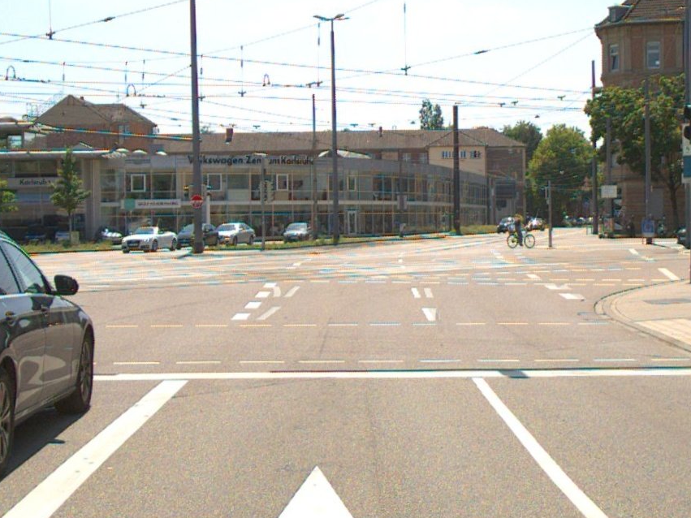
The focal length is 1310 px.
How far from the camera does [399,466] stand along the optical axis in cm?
866

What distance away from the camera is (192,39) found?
64885 millimetres

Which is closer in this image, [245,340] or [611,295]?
[245,340]

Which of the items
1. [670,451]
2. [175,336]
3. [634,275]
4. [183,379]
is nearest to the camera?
[670,451]

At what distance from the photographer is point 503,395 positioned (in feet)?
39.7

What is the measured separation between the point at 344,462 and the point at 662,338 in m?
10.8

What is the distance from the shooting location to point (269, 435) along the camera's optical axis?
989cm

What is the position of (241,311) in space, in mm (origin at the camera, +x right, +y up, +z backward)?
(-1915, -926, -24294)

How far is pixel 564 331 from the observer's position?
1974 cm

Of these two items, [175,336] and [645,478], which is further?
[175,336]

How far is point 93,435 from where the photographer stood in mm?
9632

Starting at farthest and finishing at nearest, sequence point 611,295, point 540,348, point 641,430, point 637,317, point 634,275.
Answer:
1. point 634,275
2. point 611,295
3. point 637,317
4. point 540,348
5. point 641,430

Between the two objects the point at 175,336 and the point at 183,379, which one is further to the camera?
the point at 175,336

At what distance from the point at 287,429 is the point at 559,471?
2.51m

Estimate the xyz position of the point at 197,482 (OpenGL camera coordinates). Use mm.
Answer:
(-907, -1307, -8126)

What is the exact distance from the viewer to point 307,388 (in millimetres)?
12710

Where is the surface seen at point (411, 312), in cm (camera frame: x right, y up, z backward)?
(120, -93, -2379)

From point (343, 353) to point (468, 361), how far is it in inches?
70.9

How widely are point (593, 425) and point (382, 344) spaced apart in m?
7.28

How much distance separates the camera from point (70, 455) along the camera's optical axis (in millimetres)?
9013

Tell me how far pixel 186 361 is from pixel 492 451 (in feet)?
21.4

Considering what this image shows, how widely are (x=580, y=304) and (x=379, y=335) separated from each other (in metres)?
8.50

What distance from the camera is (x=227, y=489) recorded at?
310 inches
